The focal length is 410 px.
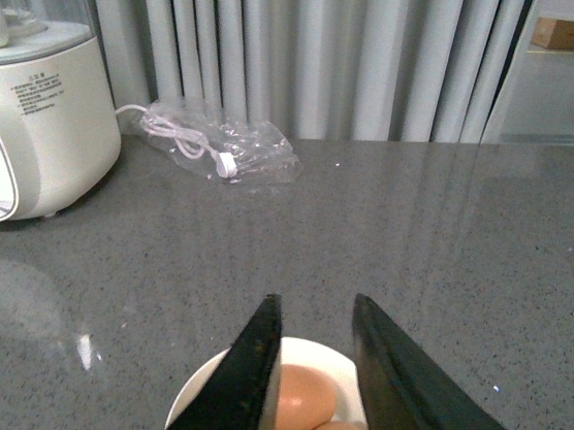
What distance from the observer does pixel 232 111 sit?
621 mm

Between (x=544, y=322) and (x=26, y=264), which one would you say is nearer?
(x=544, y=322)

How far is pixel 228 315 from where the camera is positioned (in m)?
0.334

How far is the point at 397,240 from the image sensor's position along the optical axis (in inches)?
16.88

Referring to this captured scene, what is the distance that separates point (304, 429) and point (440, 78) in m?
0.543

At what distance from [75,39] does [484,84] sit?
54.3 centimetres

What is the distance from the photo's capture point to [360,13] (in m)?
0.576

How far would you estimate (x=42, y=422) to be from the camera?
0.827 ft

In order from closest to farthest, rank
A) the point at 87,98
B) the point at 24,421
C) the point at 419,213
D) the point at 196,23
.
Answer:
the point at 24,421 → the point at 87,98 → the point at 419,213 → the point at 196,23

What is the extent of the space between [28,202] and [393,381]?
16.72 inches

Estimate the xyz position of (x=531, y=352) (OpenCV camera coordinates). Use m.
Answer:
(0.184, 0.103, 0.311)

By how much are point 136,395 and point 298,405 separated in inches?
4.66

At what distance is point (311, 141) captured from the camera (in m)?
0.653

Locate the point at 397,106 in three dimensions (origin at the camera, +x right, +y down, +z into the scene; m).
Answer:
(0.175, -0.171, 0.652)

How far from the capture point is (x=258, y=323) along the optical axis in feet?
0.279

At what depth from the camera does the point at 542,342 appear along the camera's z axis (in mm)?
318

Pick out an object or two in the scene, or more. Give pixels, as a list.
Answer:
- bowl [192,386]

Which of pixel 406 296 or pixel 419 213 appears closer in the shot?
pixel 406 296
